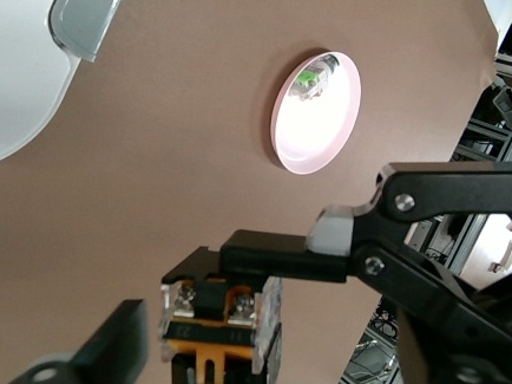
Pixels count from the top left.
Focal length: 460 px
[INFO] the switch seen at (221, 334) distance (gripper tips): 3.8 cm
